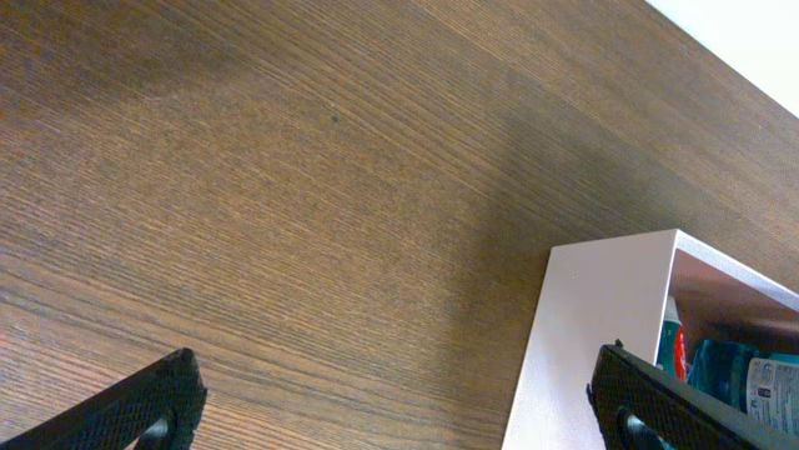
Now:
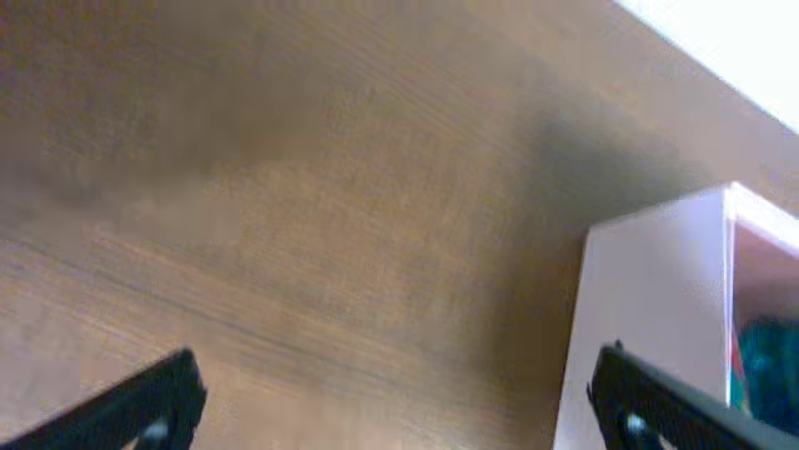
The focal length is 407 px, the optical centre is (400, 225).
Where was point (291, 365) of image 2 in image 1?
[252, 394]
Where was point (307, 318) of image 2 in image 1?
[267, 349]
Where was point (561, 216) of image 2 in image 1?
[524, 234]
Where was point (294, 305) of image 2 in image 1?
[254, 337]
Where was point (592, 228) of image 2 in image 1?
[554, 249]
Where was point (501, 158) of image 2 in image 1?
[465, 177]
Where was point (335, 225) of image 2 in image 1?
[294, 257]
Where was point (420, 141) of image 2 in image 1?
[381, 166]
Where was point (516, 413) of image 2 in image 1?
[468, 428]
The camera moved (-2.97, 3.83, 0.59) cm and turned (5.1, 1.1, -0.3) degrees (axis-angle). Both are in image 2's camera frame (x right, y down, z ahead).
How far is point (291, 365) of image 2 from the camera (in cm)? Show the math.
In image 1: (252, 394)
Lens distortion: small
Without the rotation = (252, 394) rotated by (-5.1, -1.1, 0.3) degrees = (236, 439)
Parallax in y = 439 - 365 = 74 px
Pixels from centre = 439 - 225 = 214 px
Depth = (focal length * move down - pixels from centre * move ahead) / parallax = (407 * 3.83 - 214 * 0.59) / 74 = (1558.81 - 126.26) / 74 = 1432.55 / 74 = 19.4 cm
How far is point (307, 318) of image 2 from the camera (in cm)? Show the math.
In image 1: (267, 349)
Lens distortion: small
Without the rotation = (267, 349) rotated by (-5.1, -1.1, 0.3) degrees = (253, 390)
Parallax in y = 390 - 318 = 72 px
Pixels from centre = 390 - 225 = 165 px
Depth = (focal length * move down - pixels from centre * move ahead) / parallax = (407 * 3.83 - 165 * 0.59) / 72 = (1558.81 - 97.35) / 72 = 1461.46 / 72 = 20.3 cm
